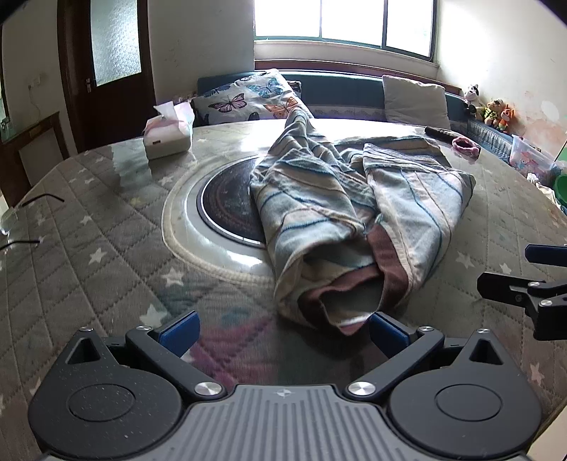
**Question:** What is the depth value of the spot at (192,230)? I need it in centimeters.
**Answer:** Around 25.8 centimeters.

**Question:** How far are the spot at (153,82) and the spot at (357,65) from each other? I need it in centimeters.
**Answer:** roughly 172.9 centimeters

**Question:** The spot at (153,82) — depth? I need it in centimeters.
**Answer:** Around 148.3 centimeters.

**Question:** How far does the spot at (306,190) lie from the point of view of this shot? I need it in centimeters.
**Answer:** It's roughly 27.6 centimeters from the lens.

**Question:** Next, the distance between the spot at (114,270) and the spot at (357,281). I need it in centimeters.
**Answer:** Looks like 21.6 centimeters.

